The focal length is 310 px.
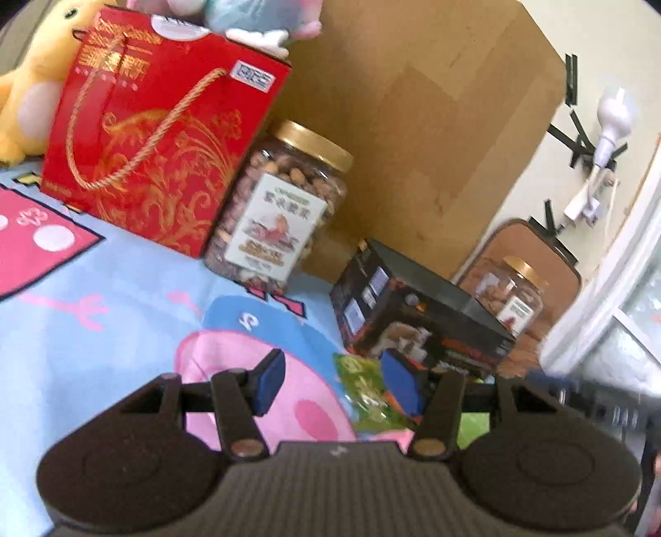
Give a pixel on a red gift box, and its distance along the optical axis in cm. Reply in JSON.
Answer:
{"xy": [153, 132], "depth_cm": 19.7}

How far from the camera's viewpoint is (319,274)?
411 mm

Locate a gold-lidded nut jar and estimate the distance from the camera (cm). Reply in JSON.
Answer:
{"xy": [281, 211], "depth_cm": 25.2}

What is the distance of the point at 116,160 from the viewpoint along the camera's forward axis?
0.652 feet

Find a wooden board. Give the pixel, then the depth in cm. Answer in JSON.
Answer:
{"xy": [413, 124], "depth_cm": 36.1}

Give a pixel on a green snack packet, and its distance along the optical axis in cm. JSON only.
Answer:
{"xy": [366, 390], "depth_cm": 23.5}

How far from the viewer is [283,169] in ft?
0.787

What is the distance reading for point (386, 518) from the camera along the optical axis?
1.60 inches

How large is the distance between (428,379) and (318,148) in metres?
0.214

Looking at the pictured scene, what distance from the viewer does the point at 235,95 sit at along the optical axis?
20.0 centimetres

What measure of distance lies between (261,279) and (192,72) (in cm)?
19.7

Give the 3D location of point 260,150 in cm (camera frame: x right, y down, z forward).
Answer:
(-6.5, -11.1, 23.4)

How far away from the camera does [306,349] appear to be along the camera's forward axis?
247 millimetres

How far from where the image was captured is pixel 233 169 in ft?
0.771

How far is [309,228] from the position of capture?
0.268m

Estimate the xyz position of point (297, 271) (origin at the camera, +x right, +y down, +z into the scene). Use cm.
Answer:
(-3.9, -1.2, 29.5)

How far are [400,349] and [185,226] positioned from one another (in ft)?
0.755

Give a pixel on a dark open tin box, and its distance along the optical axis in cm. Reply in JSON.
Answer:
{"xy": [417, 318], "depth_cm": 27.1}

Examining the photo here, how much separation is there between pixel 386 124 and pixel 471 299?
0.269 m

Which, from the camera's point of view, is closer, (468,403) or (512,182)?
(468,403)

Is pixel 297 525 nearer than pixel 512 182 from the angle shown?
Yes

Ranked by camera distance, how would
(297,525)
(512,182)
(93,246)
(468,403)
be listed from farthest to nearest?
(512,182)
(93,246)
(468,403)
(297,525)
